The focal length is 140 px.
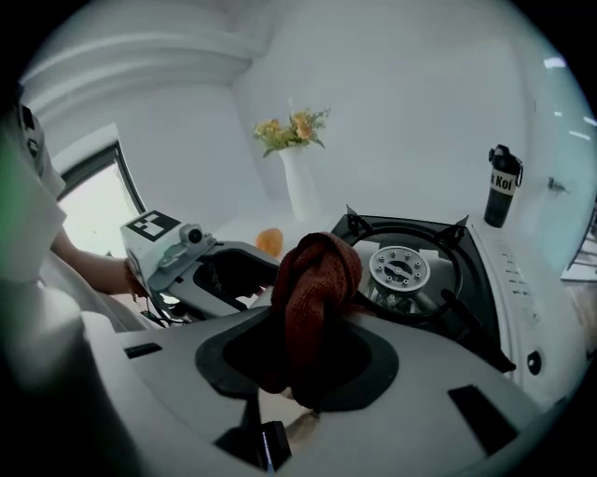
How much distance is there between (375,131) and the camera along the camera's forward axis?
66.4 cm

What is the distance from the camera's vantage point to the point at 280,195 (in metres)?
1.357

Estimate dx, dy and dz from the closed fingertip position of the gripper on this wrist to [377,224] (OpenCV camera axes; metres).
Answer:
(0.135, -0.073, 0.097)

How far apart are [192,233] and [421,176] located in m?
1.082

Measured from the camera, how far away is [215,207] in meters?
1.038

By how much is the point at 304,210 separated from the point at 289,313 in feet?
1.355

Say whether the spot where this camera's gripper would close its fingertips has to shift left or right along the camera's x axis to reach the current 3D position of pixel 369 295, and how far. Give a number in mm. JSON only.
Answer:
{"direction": "right", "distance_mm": 80}

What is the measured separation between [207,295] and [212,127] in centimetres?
137.5

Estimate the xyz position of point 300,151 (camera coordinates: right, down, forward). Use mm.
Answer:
(14, -254, 382)

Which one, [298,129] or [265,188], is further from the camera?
[265,188]

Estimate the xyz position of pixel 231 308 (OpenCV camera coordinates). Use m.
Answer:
(-0.053, 0.060, 0.103)

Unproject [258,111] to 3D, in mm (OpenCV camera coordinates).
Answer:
(-320, -1077, 950)

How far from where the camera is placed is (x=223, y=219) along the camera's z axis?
1108 millimetres

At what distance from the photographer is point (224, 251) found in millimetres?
163

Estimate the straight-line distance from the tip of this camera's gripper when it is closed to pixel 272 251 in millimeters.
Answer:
227

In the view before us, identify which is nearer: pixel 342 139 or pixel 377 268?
pixel 377 268

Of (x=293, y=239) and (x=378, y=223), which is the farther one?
(x=293, y=239)

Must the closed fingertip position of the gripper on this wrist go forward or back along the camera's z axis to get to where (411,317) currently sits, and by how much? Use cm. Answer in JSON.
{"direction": "back", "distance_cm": 2.0}

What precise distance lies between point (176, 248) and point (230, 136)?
136.4cm

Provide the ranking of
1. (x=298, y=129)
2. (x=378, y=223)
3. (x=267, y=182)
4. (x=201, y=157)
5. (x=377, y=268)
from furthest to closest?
(x=267, y=182) → (x=201, y=157) → (x=298, y=129) → (x=378, y=223) → (x=377, y=268)

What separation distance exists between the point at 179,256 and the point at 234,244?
6.8cm

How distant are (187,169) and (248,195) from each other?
0.589 m

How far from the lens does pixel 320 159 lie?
954 millimetres

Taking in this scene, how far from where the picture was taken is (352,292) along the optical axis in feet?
0.313

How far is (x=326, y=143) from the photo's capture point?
861 mm

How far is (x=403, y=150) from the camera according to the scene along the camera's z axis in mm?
637

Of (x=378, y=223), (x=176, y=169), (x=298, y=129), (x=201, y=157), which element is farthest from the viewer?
(x=201, y=157)
